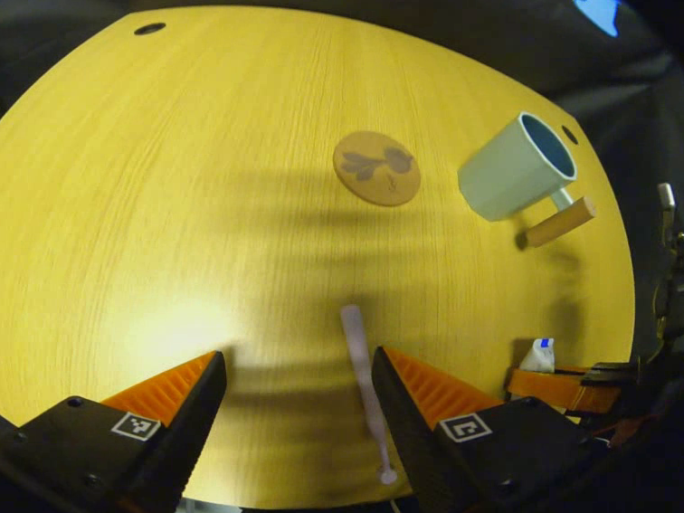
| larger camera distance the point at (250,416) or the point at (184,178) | The point at (184,178). |
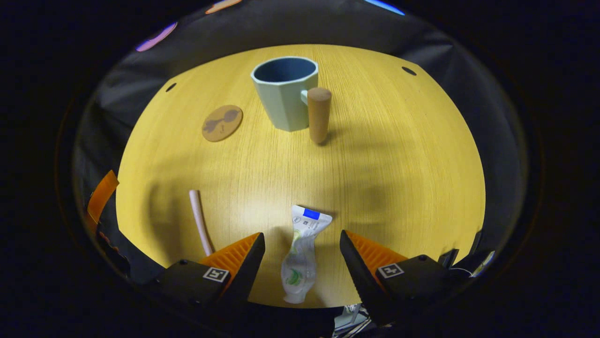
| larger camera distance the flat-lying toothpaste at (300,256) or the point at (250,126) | The point at (250,126). |
